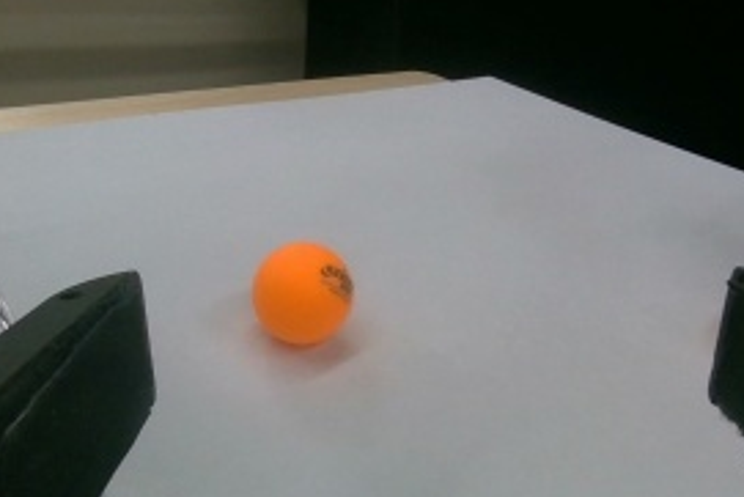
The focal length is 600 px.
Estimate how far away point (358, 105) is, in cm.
51.5
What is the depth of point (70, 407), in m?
0.066
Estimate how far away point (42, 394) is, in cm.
6.1
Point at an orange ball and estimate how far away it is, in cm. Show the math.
Pixel: (303, 286)
Opposite edges: (303, 243), (303, 344)
Span in the image = 344 − 243 = 101 px
Physical span ≈ 3.9 cm
Depth = focal length × physical span / span in the image = 600 × 3.9 / 101 = 23.2 cm
